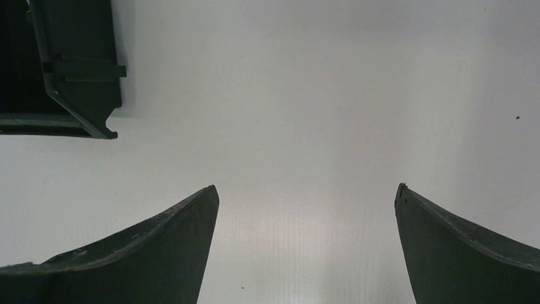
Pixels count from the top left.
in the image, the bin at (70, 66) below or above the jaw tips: Above.
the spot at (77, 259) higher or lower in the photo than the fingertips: Lower.
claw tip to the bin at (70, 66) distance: 7.8 inches.
